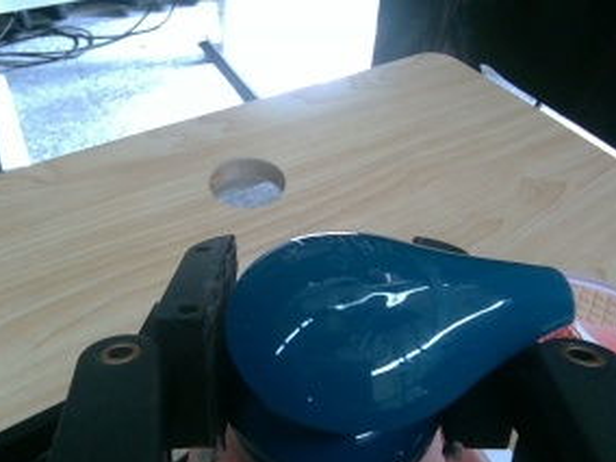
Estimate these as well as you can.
Tip to tip, the blue teardrop-shaped cap at [376, 319] measures about 5 centimetres.
